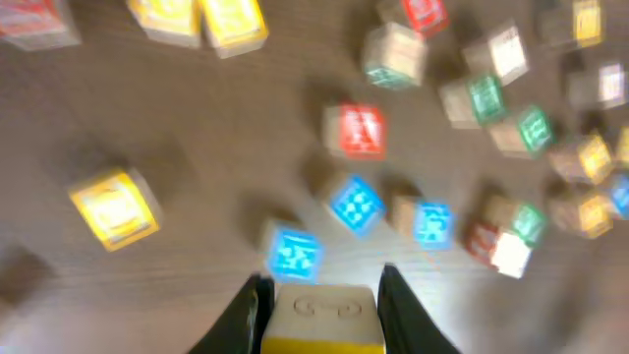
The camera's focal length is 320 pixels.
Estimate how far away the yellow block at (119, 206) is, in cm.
16.8
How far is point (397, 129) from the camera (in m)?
0.265
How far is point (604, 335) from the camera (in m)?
0.408
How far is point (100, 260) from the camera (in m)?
0.206
